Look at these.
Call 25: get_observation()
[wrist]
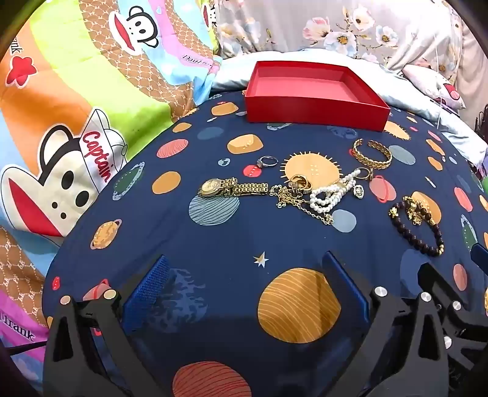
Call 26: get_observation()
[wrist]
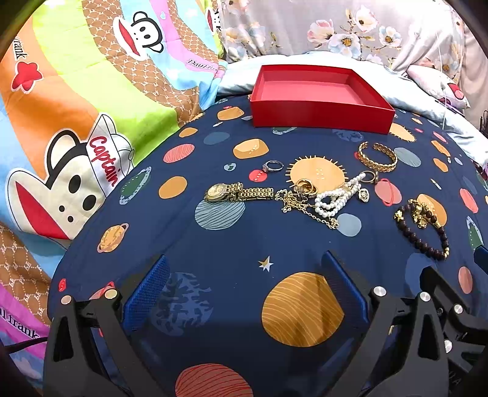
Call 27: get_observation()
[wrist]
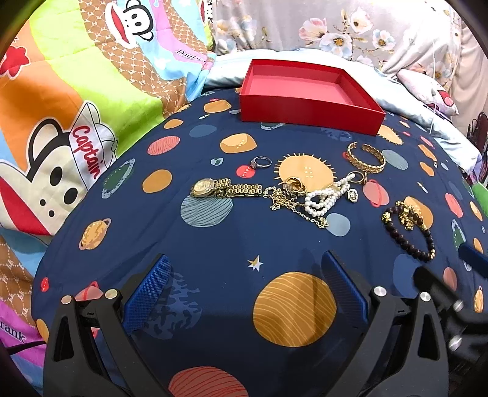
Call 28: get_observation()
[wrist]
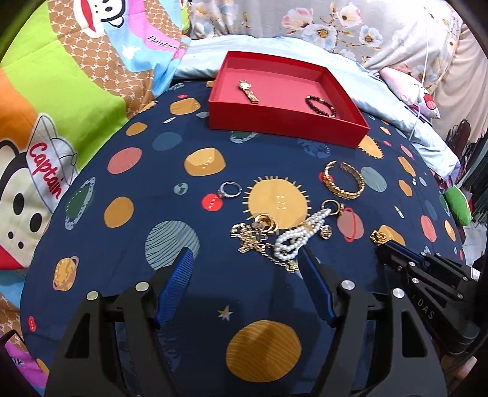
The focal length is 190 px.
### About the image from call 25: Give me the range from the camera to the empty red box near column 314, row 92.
13.4 in.

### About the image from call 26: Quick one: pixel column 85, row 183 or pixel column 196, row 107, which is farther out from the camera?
Pixel column 196, row 107.

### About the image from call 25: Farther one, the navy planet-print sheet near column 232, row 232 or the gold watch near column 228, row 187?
The gold watch.

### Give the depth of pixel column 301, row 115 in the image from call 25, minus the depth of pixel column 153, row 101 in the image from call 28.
-2.3 in.

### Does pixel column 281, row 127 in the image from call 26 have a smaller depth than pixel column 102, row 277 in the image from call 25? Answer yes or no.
No.

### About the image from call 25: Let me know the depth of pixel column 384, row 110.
8.3 in.

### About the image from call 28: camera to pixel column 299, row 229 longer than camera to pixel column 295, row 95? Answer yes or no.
No.

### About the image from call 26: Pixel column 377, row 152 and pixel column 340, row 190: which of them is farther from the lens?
Pixel column 377, row 152.

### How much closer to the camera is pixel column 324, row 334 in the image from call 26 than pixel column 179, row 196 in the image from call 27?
3.5 in.

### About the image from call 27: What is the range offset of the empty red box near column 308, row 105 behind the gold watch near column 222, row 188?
2.7 in.

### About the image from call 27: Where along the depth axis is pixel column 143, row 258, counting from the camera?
5.0 in.

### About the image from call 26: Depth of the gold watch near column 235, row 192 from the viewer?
6.8 in.

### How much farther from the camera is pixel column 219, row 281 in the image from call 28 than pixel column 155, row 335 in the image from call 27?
1.8 in.

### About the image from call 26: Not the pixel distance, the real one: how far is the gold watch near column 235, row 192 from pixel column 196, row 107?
12.6 in.

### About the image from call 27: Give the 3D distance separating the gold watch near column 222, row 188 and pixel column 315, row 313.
5.0 in.

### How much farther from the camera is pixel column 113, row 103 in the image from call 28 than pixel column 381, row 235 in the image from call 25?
3.8 in.

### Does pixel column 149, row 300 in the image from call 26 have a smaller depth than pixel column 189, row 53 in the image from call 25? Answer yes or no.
Yes.

